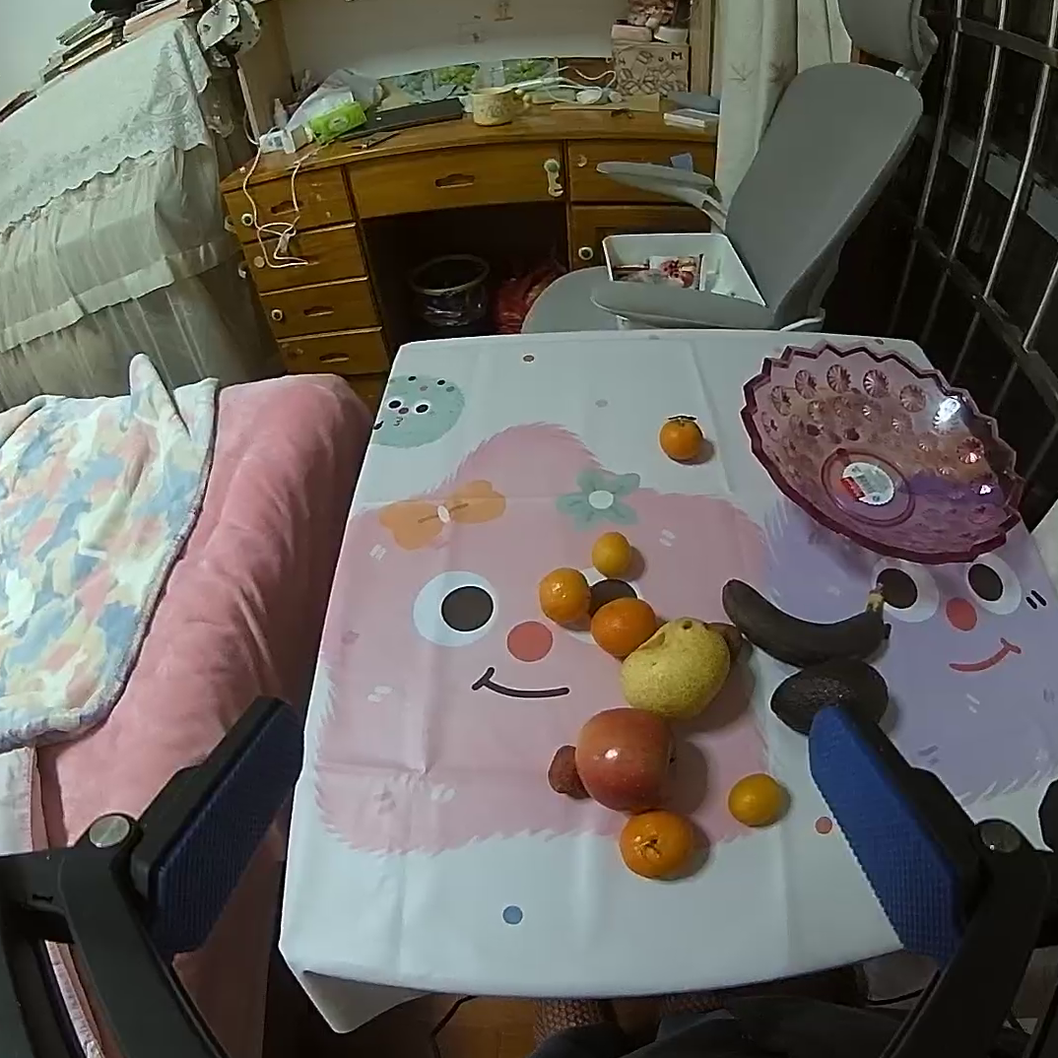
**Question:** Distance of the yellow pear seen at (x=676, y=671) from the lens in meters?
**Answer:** about 0.364 meters

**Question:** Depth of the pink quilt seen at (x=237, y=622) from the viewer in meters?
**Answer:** about 0.652 meters

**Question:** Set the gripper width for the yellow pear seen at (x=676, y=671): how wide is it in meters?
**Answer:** about 0.069 meters

